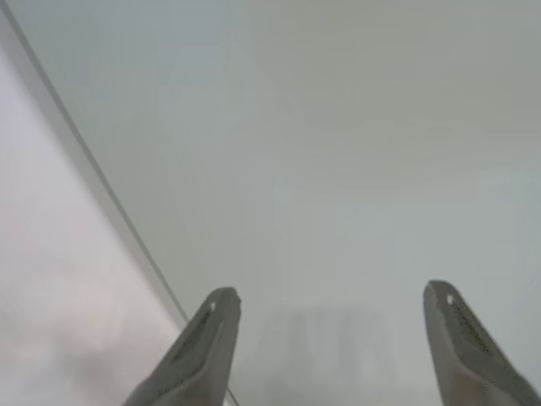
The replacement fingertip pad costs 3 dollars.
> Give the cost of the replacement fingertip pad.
3 dollars
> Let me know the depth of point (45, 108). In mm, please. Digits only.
210
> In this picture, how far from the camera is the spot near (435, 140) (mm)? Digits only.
193
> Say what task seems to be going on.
The gripper seems to be facing a smooth, pale surface with nothing held, but the exact task isn't clear.
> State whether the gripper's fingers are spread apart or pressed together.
Spread apart
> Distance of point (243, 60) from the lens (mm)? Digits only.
183
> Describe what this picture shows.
Two grey gripper fingers reach in from the bottom in front of a plain, pale grey-green surface, with a thin diagonal line and a lighter whitish area on the left.
